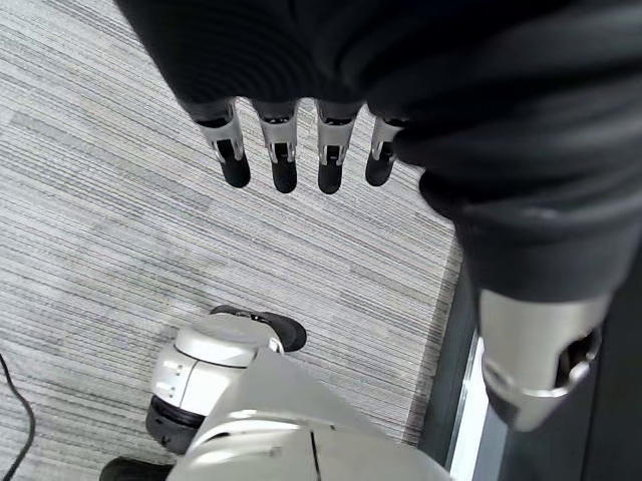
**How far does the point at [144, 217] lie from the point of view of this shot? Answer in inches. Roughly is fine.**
Maybe 23in.

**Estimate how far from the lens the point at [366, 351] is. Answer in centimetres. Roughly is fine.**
It's about 69cm away.

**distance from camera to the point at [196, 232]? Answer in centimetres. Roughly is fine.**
The camera is 61cm from the point at [196, 232].

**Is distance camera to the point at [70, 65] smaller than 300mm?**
no

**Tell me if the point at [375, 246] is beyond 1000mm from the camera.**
no

